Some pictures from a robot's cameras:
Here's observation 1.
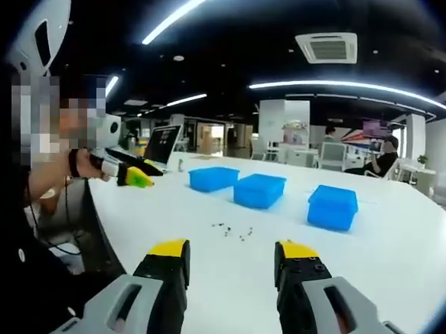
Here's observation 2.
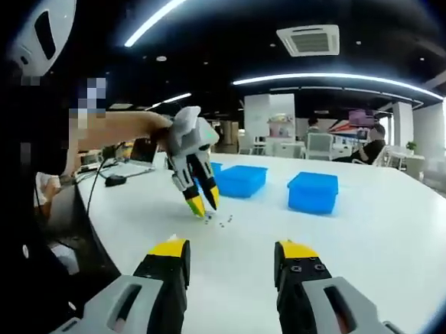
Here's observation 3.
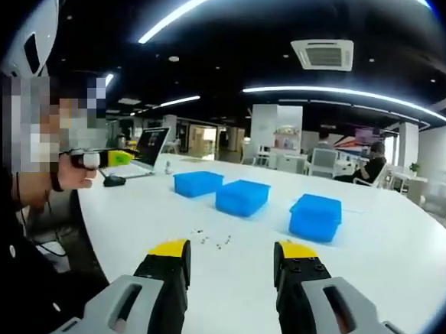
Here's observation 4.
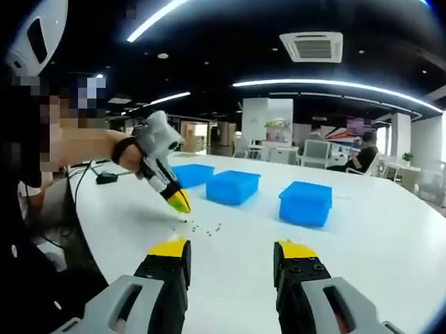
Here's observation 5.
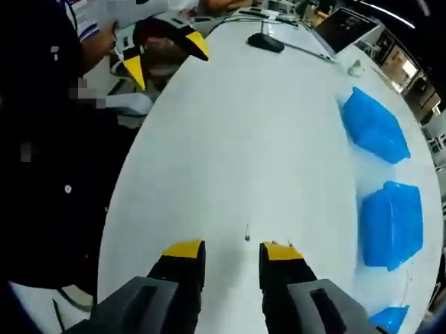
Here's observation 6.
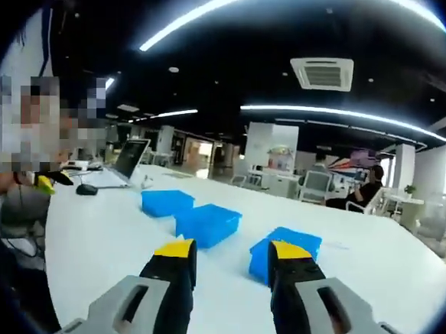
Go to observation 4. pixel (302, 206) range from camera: 305 mm
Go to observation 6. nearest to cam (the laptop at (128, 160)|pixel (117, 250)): pixel (117, 250)
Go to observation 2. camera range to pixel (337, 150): 2321 mm
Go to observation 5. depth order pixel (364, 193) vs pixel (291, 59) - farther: pixel (291, 59)
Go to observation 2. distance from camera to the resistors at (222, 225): 294 mm
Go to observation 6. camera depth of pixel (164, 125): 4635 mm
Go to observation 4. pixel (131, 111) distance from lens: 4310 mm
